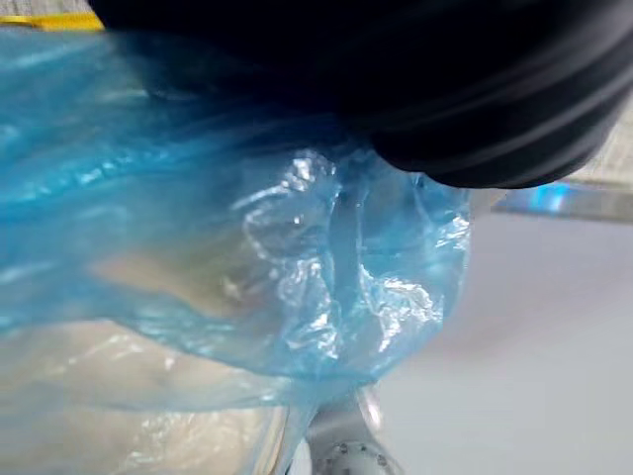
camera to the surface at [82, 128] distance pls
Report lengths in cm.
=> The depth is 11.5 cm.
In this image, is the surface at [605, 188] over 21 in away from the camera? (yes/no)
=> no
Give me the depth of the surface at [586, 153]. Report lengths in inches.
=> Its depth is about 3.1 in.
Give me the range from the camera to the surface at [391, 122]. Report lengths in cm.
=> I'd estimate 7.5 cm.
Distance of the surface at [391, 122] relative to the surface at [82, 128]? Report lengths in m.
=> The distance is about 0.117 m.
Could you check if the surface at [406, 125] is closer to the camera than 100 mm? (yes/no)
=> yes
